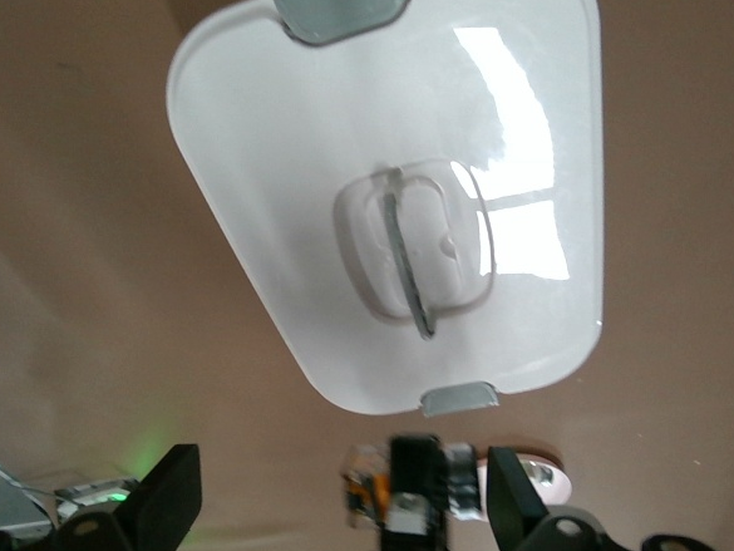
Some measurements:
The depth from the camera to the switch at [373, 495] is 33.2 cm.
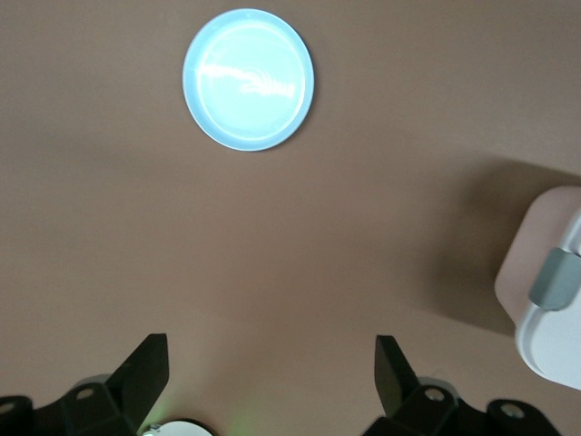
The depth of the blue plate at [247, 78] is 49.9 cm.
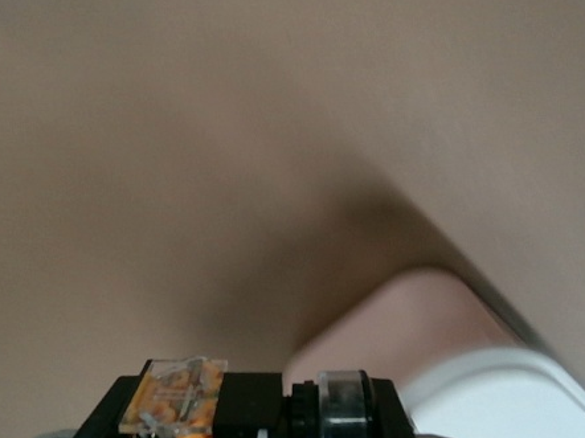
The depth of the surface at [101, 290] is 43.1 cm.
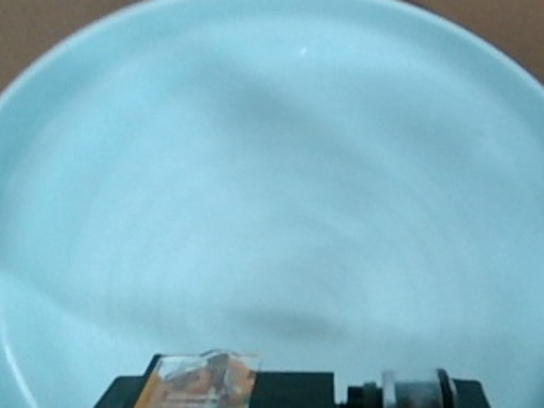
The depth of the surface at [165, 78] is 17.4 cm.
